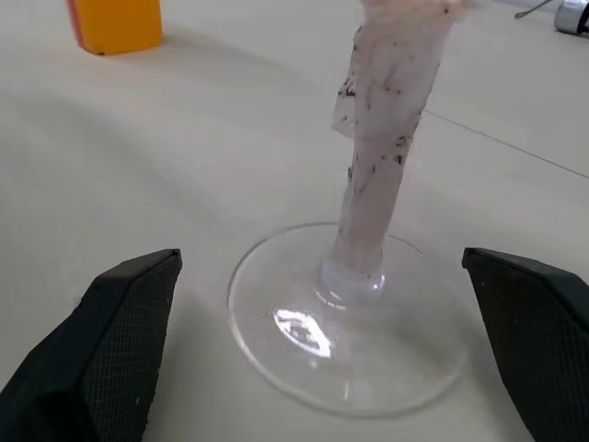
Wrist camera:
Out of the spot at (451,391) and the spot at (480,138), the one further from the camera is the spot at (480,138).
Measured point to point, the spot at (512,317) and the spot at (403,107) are 46 mm apart.
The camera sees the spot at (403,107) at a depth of 81 mm.
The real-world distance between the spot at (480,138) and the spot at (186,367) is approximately 197 mm.
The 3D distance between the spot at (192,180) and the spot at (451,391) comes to 122 mm.
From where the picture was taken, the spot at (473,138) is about 229 mm away.
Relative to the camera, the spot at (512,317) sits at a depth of 84 mm.
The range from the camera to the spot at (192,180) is 175 mm.
